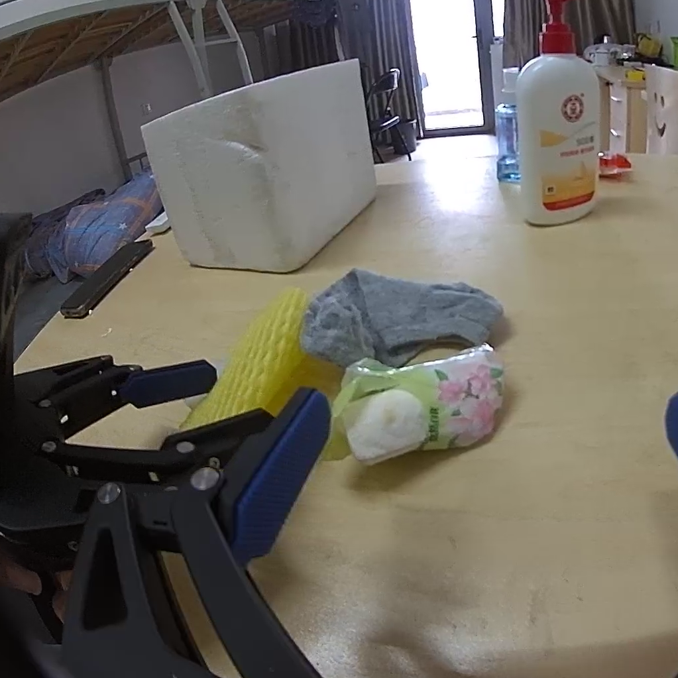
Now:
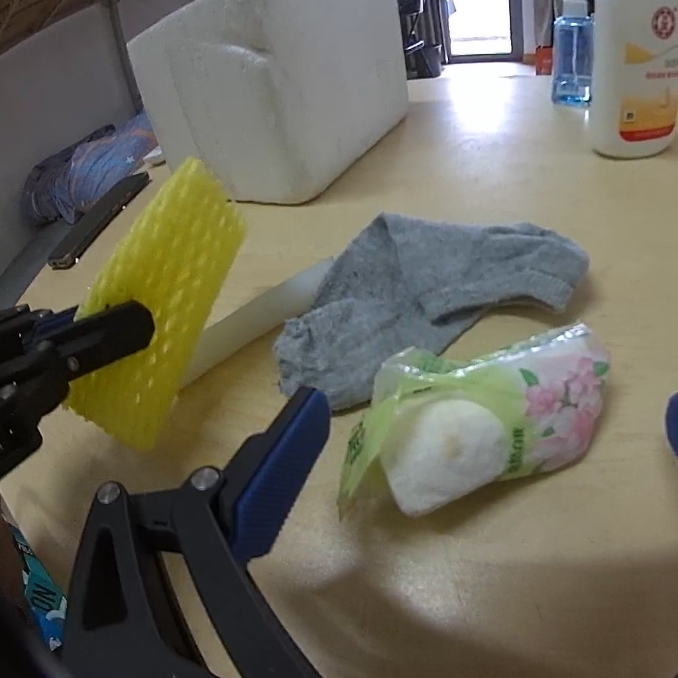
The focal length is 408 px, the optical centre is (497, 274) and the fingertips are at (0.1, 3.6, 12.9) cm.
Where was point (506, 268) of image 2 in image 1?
[442, 315]
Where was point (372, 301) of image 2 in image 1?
[344, 334]
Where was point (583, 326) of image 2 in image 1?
[486, 346]
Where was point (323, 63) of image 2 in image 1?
[305, 158]
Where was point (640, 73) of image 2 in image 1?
[555, 153]
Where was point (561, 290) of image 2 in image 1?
[480, 332]
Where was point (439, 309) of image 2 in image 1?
[393, 342]
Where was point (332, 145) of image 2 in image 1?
[313, 224]
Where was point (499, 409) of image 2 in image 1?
[419, 394]
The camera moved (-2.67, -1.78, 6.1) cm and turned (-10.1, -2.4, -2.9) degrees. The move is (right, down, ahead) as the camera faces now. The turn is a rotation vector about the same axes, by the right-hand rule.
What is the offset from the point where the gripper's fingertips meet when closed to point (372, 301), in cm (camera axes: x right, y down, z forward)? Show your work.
Same point in image 1: (344, 334)
Lens distortion: too large to triangulate
Estimated depth: about 16.6 cm
Right of the camera = (x - centre x) * depth / focal length = (372 - 497) * 16.6 / 408 = -5.1 cm
Down from the camera = (y - centre y) * depth / focal length = (301 - 274) * 16.6 / 408 = 1.1 cm
Offset = (right, down, depth) - fingertips = (-5.1, 1.1, 16.6) - (0.1, 3.6, 12.9) = (-5.2, -2.5, 3.7) cm
Between the fingers? no
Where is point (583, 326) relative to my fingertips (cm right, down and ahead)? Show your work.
Same point in image 1: (486, 346)
Lens distortion: small
Corrected for the turn = (486, 346) rotated by (10.1, 2.4, 2.9) degrees = (501, 273)
Shift in x = 501 - 583 = -82 px
Pixels from centre = 501 - 497 = 4 px
Depth = (focal length * move right - pixels from centre * move ahead) / shift = (408 * (-2.67) - 4 * 6.1) / (-82) = (-1089.36 - 24.4) / (-82) = -1113.76 / (-82) = 13.6 cm
Right of the camera = (x - centre x) * depth / focal length = (583 - 497) * 13.6 / 408 = 2.9 cm
Down from the camera = (y - centre y) * depth / focal length = (326 - 274) * 13.6 / 408 = 1.7 cm
Offset = (right, down, depth) - fingertips = (2.9, 1.7, 13.6) - (0.1, 3.6, 12.9) = (2.8, -1.9, 0.7) cm
Between the fingers? maybe
